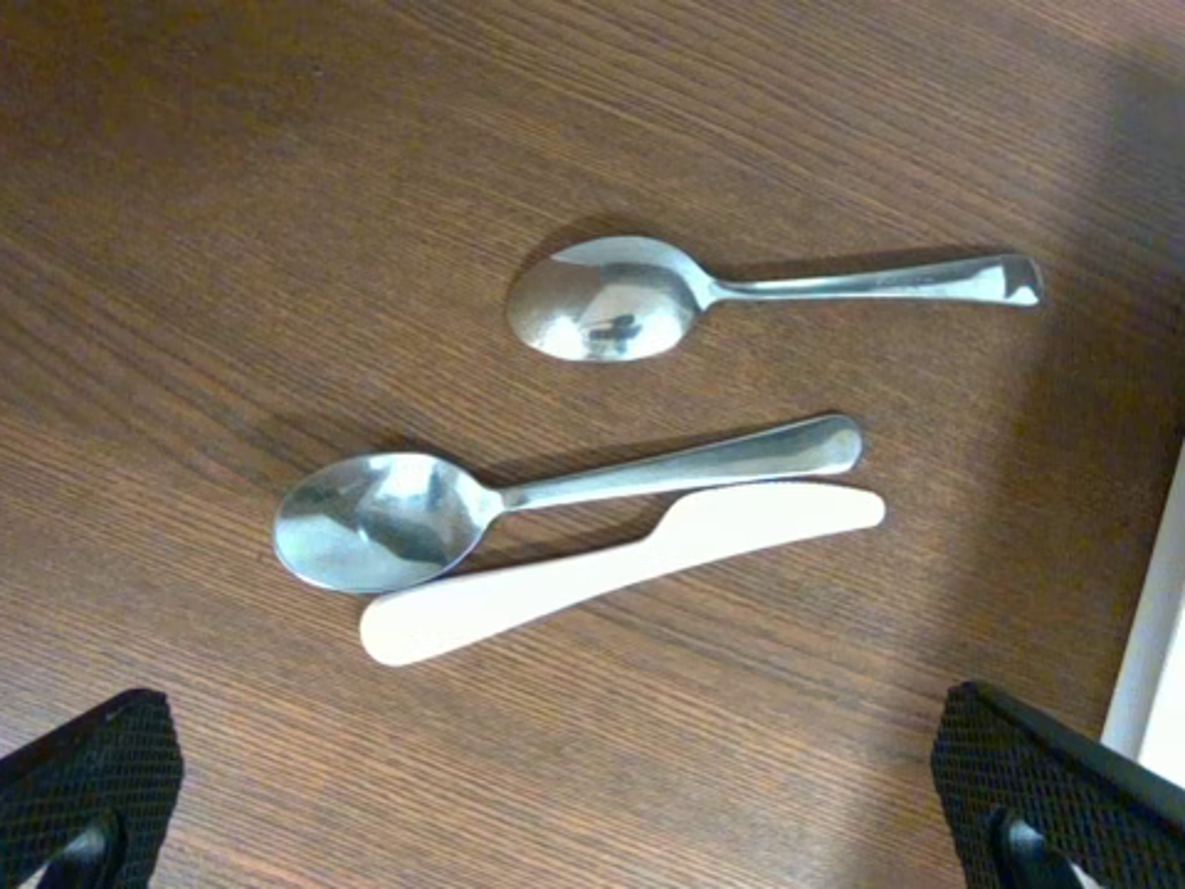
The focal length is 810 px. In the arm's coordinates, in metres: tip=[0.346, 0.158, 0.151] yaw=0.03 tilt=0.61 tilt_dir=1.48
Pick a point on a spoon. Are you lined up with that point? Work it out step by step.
Spoon: at (606, 304)
Spot straight below the gripper: (518, 629)
Offset right in the picture ≈ 0.027 m
Offset up in the picture ≈ 0.105 m
Picture right, in the arm's axes = (cos(yaw), sin(yaw)) = (cos(0.03), sin(0.03)) = (1.000, 0.030)
Picture up, in the arm's axes = (-sin(yaw), cos(yaw)) = (-0.030, 1.000)
Move = offset right × picture right + offset up × picture up = 0.027 × (1.000, 0.030) + 0.105 × (-0.030, 1.000) = (0.024, 0.106) m
New position = tip + move = (0.346, 0.158) + (0.024, 0.106) = (0.370, 0.264) m
Distance to move = √(0.024² + 0.106²) = 0.109 m
Lined up (within 0.02 m)? 0.109 ≥ 0.02, so no
